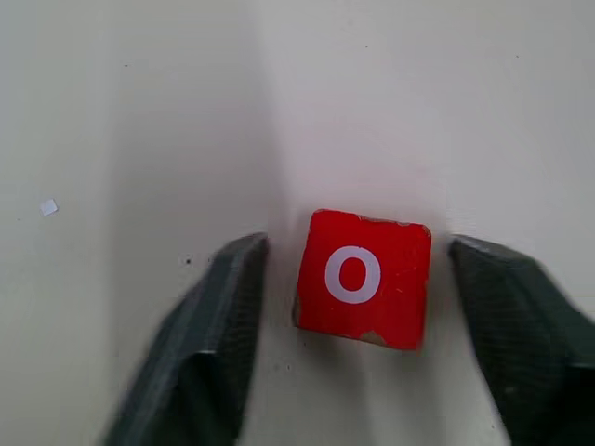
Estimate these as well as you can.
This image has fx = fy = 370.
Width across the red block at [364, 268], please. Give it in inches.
Roughly 1.2 in.
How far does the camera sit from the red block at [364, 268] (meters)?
Roughly 0.092 m from the viewpoint.
